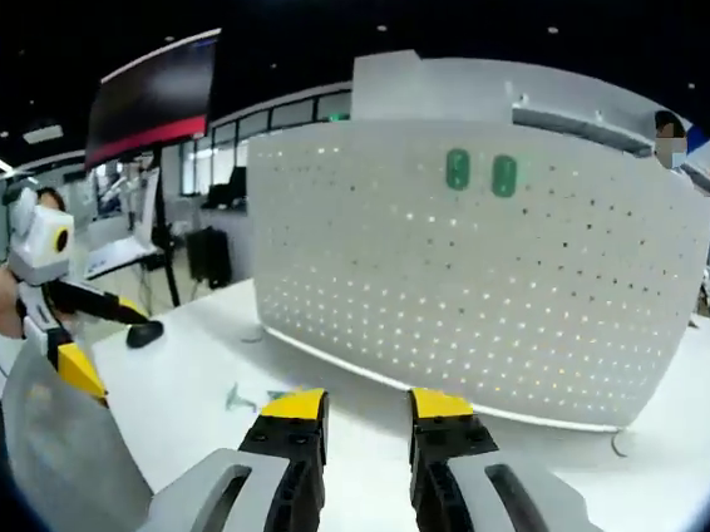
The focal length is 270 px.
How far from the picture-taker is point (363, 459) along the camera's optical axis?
0.25m

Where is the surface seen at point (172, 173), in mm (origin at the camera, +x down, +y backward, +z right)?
(-1935, -4407, -3878)

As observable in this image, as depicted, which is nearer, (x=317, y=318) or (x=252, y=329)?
(x=317, y=318)

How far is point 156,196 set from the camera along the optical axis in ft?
2.24

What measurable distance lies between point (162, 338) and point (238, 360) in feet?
0.66

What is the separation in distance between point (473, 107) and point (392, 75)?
0.95 meters

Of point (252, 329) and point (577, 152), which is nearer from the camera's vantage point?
point (577, 152)

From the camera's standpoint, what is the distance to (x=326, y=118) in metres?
3.60

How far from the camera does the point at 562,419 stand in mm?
247

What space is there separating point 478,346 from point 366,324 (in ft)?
0.52

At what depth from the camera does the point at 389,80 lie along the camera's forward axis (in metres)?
2.39

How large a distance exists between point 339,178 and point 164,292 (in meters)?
2.69

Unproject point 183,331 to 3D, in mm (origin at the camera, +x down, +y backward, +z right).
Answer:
(138, -466, -363)

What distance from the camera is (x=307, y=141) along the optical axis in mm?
340

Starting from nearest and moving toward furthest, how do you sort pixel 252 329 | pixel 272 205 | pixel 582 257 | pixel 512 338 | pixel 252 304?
pixel 582 257
pixel 512 338
pixel 272 205
pixel 252 329
pixel 252 304

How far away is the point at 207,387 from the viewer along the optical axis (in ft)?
1.11

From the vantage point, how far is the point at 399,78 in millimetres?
2338

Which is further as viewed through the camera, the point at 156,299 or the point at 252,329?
the point at 156,299

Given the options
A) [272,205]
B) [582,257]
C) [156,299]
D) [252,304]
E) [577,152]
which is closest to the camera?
[577,152]

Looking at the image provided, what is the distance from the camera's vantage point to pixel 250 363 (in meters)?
0.41

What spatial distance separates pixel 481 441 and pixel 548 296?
0.25m

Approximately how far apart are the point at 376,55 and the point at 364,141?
3067 millimetres

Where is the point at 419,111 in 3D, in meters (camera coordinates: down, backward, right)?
(-1.618, -2.375, 0.655)
